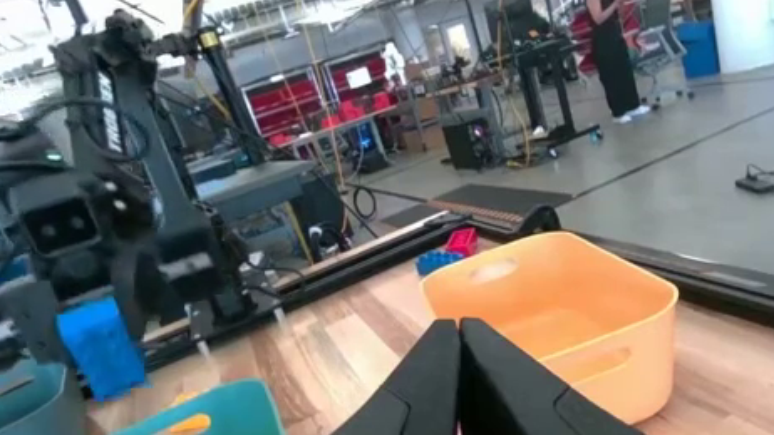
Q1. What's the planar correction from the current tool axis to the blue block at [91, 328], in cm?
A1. 20.3cm left; 10.2cm down

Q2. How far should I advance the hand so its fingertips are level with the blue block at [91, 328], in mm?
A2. around 193mm

